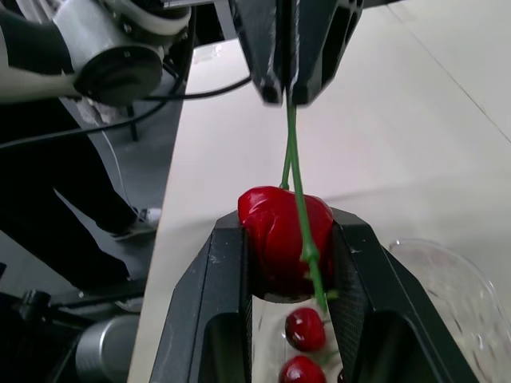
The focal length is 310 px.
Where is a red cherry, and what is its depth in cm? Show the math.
Location: (306, 335)
Edge pixels: (285, 335), (323, 325)
Size in pixels = √((323 - 285)² + (335 - 325)²) = 39 px
True size ≈ 2.9 cm
Depth = focal length · true size / size in pixels = 310 · 2.9 / 39 = 23.1 cm
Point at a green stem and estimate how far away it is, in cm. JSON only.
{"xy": [309, 250], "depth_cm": 7.2}
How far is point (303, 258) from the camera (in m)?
0.073
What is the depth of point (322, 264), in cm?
7.7
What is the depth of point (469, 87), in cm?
39.5
